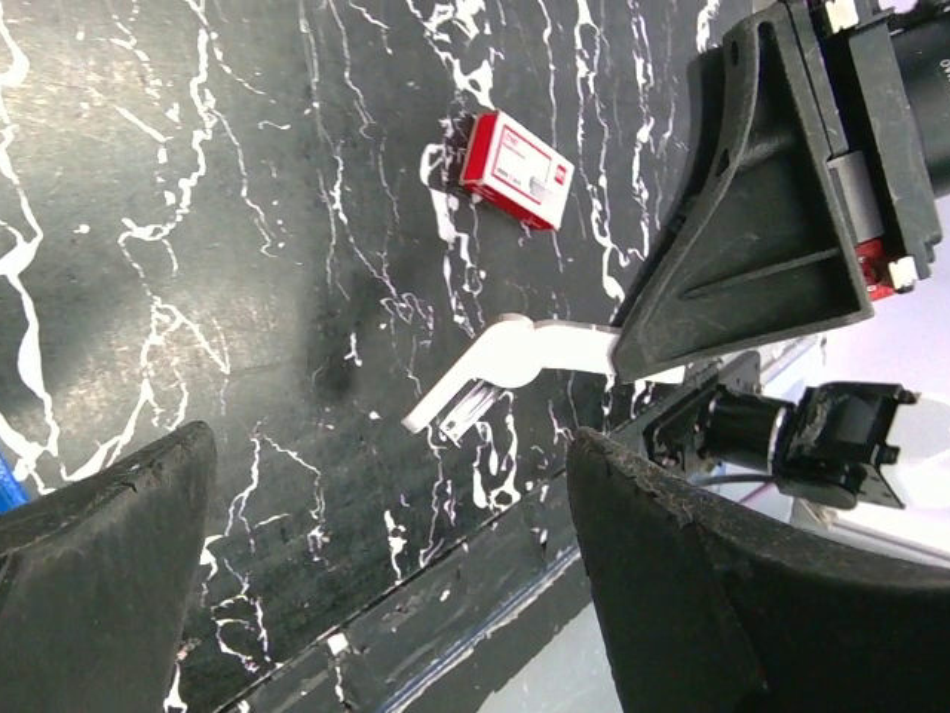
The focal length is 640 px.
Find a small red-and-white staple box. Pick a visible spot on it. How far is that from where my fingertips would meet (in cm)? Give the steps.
Where the fingertips would meet: pixel (389, 439), depth: about 14.9 cm
Small red-and-white staple box: pixel (518, 174), depth: about 32.7 cm
Ahead = object depth - fingertip depth = 32.7 - 14.9 = 17.8 cm
Right of the fingertips: about 6.3 cm
Down from the fingertips: about -11.4 cm
Straight-line distance = sqrt(ahead^2 + right^2 + down^2) = sqrt(17.8^2 + 6.3^2 + (-11.4)^2) = 22.1 cm
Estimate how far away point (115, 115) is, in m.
0.213
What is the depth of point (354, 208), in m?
0.283
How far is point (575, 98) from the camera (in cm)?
37.3
